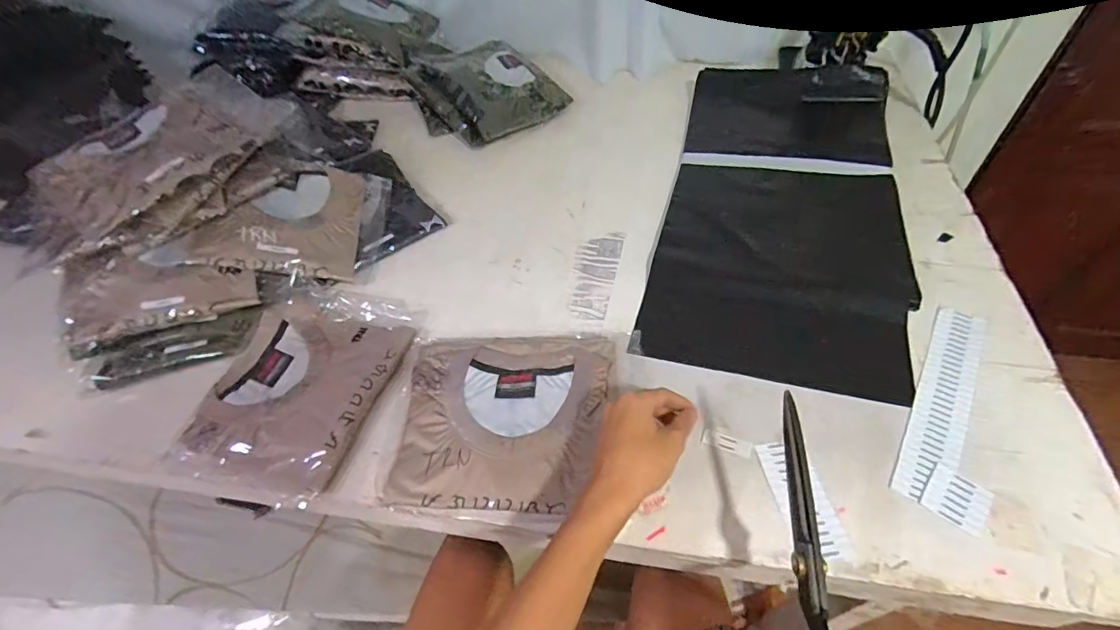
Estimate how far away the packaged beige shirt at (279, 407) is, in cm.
54.8
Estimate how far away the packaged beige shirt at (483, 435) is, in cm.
49.9
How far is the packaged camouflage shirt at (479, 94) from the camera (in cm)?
86.5
